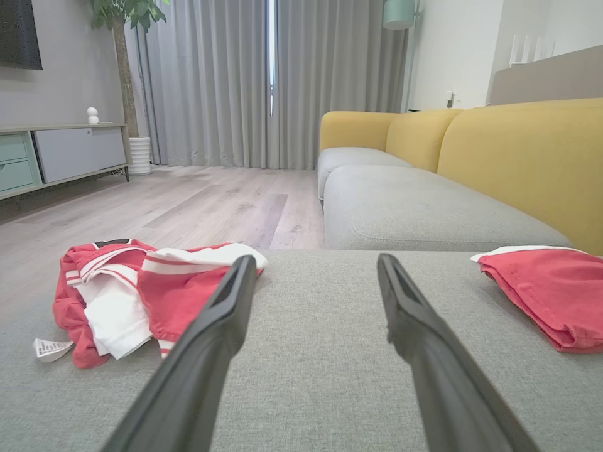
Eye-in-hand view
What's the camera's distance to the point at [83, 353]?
It's about 248 millimeters away.
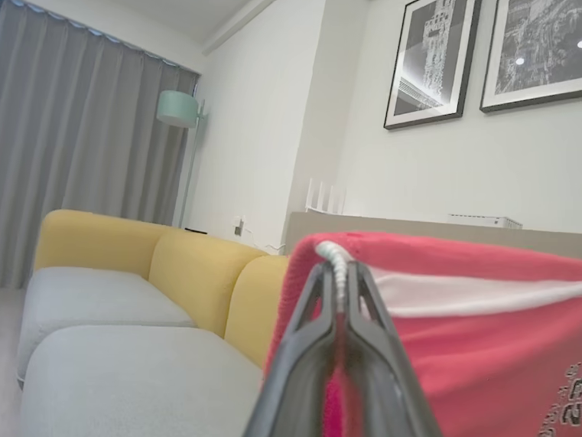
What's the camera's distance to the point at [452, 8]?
It's about 1570 millimeters away.
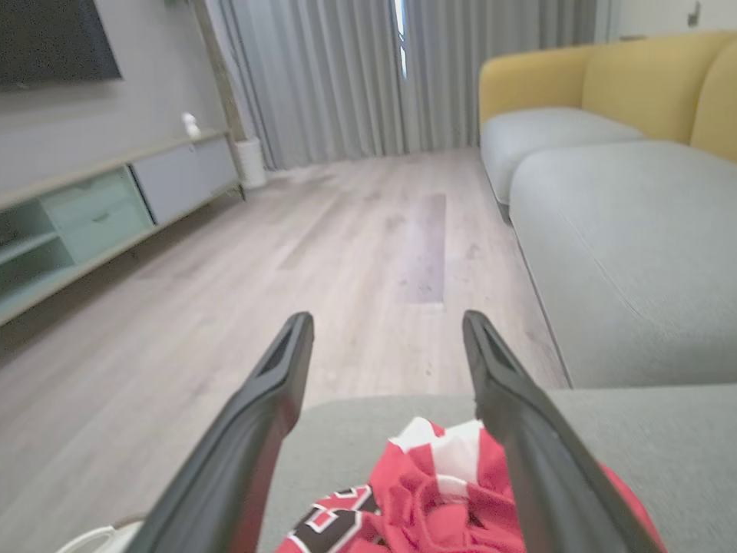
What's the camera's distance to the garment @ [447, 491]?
It's about 234 millimeters away.
